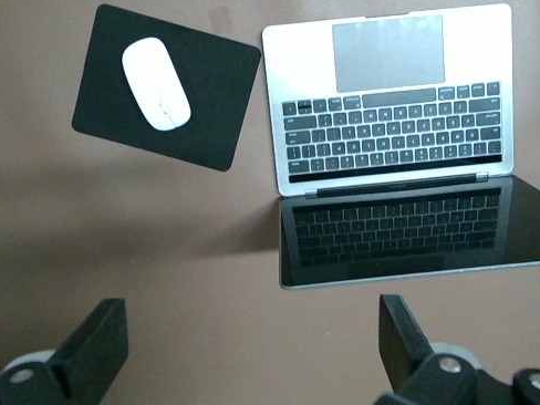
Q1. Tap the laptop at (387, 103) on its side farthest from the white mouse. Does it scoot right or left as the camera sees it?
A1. left

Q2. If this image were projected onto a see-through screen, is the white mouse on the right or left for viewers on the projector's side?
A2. left

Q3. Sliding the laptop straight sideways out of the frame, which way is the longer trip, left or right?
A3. left

